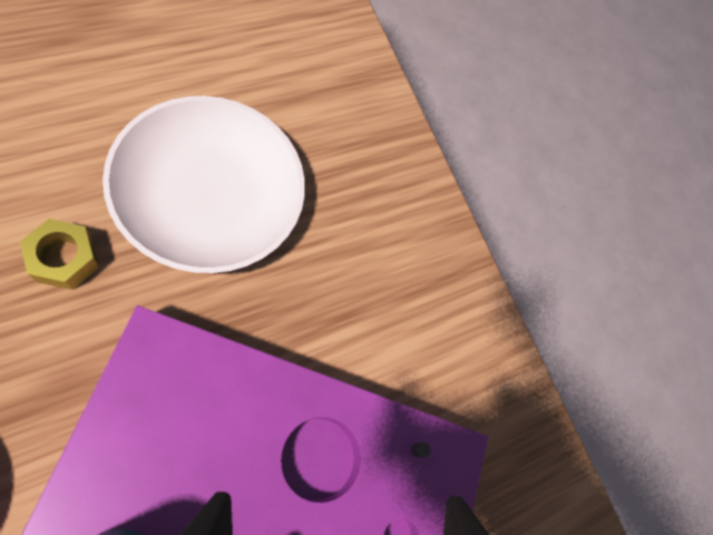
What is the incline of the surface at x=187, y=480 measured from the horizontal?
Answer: 0 deg.
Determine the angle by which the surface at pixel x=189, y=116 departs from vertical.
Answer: 46 deg.
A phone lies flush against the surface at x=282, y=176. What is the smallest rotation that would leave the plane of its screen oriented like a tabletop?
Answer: 41 deg.
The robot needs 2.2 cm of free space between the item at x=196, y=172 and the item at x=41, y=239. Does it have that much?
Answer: No.
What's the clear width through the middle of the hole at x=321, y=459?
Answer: 4.1 cm.
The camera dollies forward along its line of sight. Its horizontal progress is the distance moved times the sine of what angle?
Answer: 22 deg.
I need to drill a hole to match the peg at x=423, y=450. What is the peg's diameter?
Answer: 0.7 cm.
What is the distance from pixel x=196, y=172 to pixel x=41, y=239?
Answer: 9.3 cm.
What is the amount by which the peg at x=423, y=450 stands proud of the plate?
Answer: 0.9 cm.
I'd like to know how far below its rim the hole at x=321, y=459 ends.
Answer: 1.6 cm.
